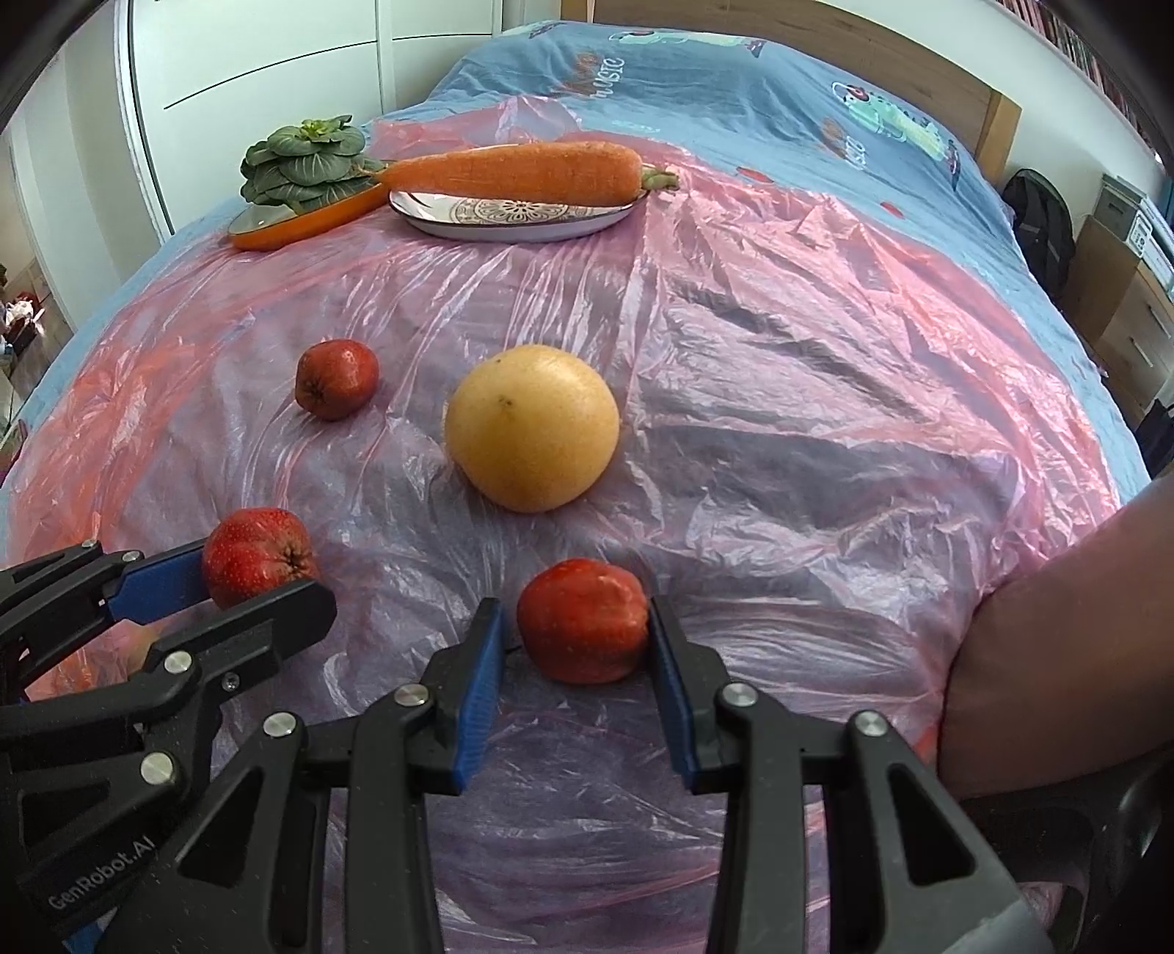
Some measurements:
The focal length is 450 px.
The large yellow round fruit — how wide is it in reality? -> About 4.9 cm across.
